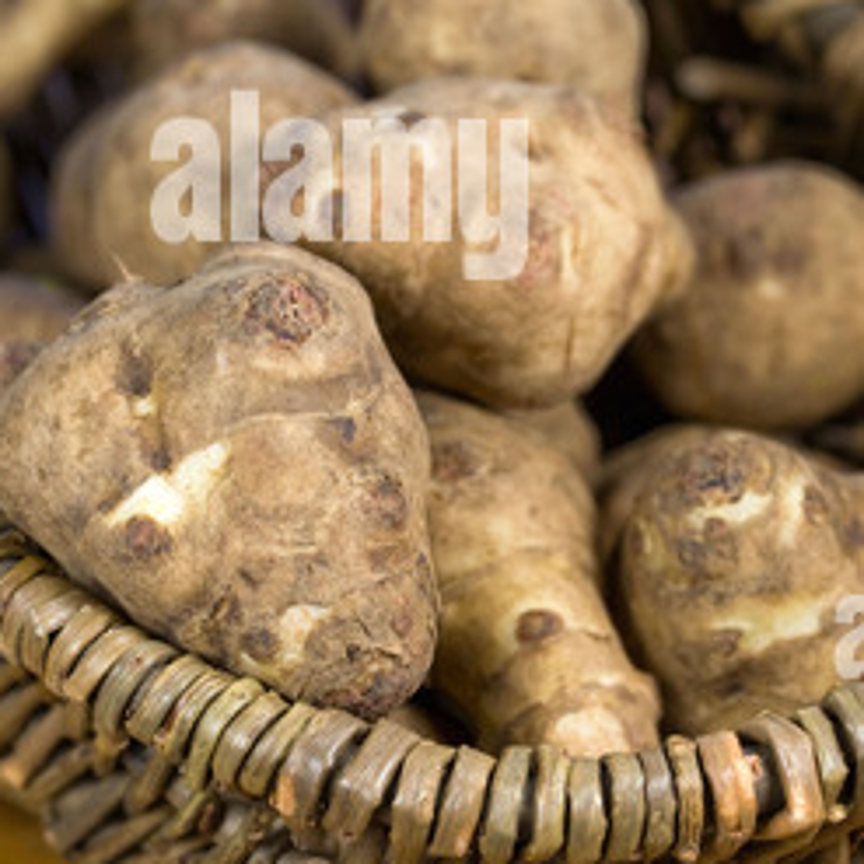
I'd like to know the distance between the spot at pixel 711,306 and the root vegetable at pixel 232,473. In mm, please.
129

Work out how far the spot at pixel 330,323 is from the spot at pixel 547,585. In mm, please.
56

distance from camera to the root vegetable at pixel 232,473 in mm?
417

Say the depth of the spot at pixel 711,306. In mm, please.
521

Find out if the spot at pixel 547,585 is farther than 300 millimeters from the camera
Yes.

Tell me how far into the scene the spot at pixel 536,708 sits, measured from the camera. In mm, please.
440

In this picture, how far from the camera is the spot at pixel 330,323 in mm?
424

